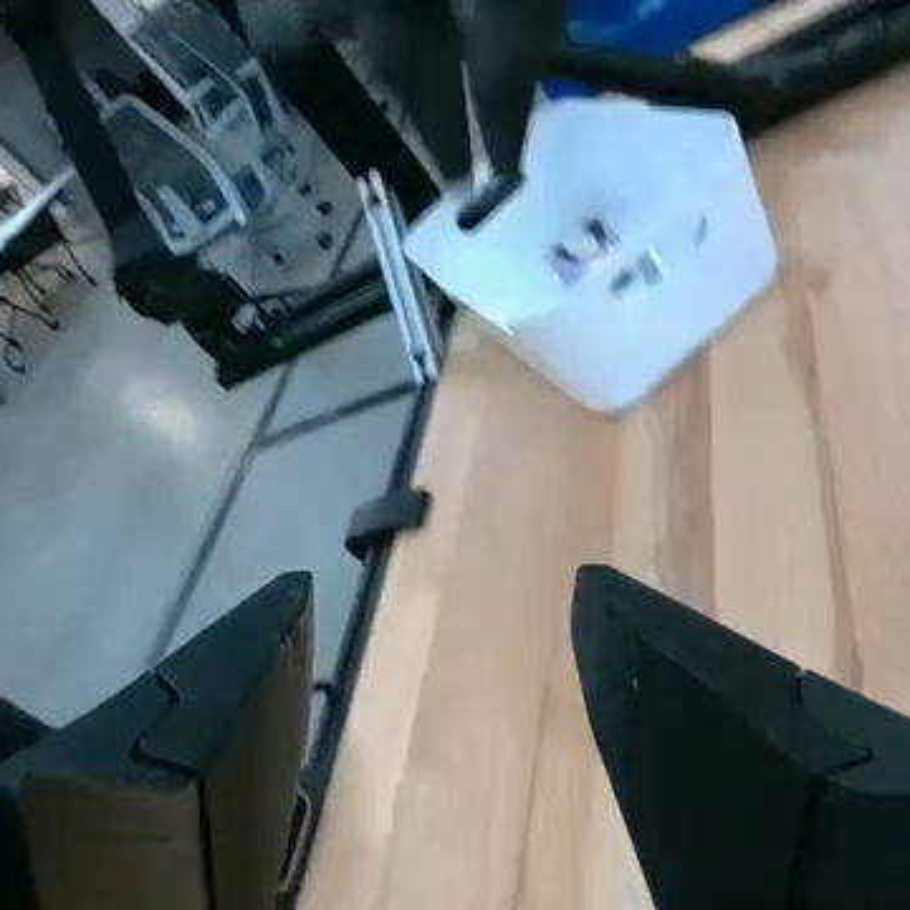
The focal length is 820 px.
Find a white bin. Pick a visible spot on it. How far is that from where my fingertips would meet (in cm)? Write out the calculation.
Where the fingertips would meet: pixel (441, 600), depth ~ 10.9 cm
White bin: pixel (607, 269), depth ~ 37.1 cm
Forward = object depth - fingertip depth = 37.1 - 10.9 = 26.2 cm
Right of the fingertips ~ 10.1 cm
Down from the fingertips ~ -10.5 cm
Straight-line distance = sqrt(forward**2 + right**2 + down**2) = sqrt(26.2**2 + 10.1**2 + (-10.5)**2) = 30.0 cm
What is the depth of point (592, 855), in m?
0.287
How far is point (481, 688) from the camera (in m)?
0.366
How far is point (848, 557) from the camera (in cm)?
29.5
